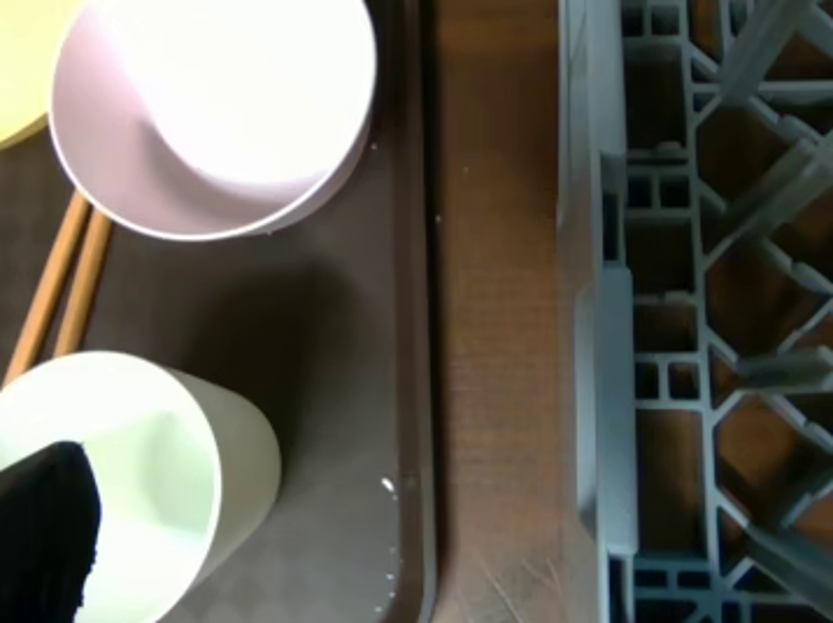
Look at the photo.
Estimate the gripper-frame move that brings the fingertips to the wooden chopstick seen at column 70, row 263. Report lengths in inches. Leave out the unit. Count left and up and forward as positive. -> +6.0, -2.5, +7.5
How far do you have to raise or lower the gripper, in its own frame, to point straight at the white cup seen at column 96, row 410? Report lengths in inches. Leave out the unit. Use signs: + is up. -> -2.6
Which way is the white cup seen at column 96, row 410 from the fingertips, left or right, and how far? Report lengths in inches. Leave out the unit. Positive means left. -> +4.1
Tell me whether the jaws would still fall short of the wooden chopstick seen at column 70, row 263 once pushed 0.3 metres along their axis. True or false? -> false
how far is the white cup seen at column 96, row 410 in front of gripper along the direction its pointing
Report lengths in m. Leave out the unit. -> 0.103
